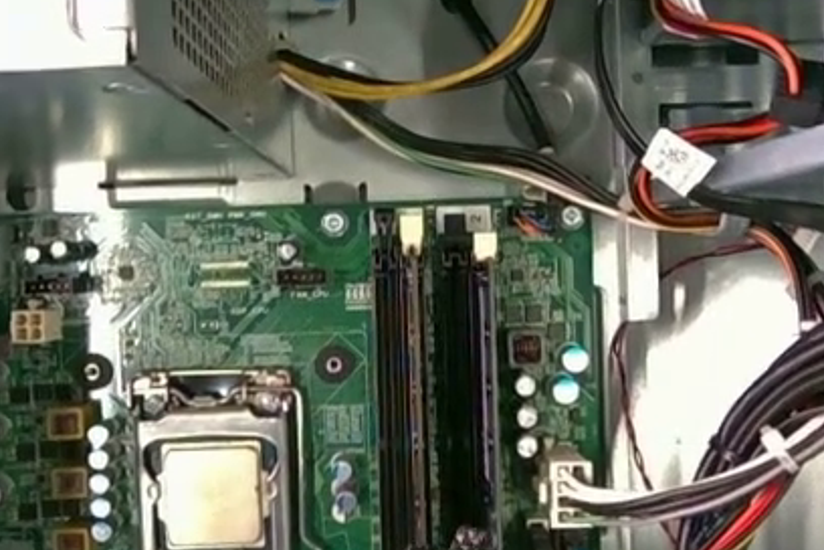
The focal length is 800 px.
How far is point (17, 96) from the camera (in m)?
0.123
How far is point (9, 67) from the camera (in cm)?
10.6
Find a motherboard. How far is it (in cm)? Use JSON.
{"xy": [120, 443], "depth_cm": 24.8}
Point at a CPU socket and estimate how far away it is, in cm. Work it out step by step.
Position in the image: (215, 429)
Edges: (140, 481), (293, 481)
Size in the image = 293 - 140 = 153 px
True size ≈ 4.7 cm
Distance from the camera = focal length × true size / size in the image = 800 × 4.7 / 153 = 24.6 cm
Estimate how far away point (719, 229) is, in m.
0.218
